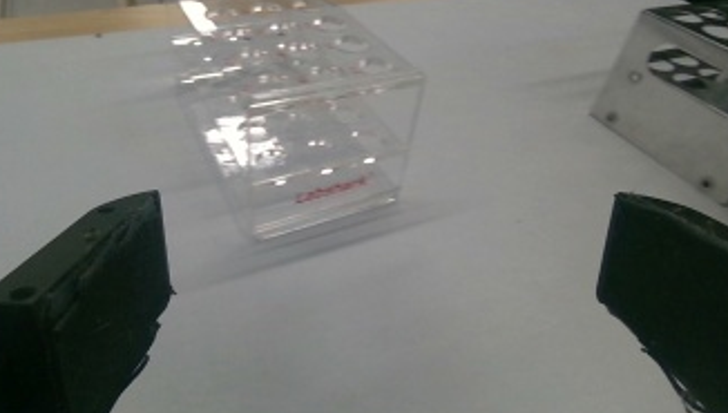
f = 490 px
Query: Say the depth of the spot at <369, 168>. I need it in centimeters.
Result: ~22.9 cm
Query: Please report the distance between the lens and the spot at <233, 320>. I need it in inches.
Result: ~7.4 in
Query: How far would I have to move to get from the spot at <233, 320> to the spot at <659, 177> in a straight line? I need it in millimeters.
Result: ~260 mm
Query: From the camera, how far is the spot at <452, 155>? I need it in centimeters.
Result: ~28.9 cm
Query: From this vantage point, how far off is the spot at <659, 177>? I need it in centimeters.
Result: ~29.8 cm
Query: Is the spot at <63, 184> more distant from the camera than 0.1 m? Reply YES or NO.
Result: YES
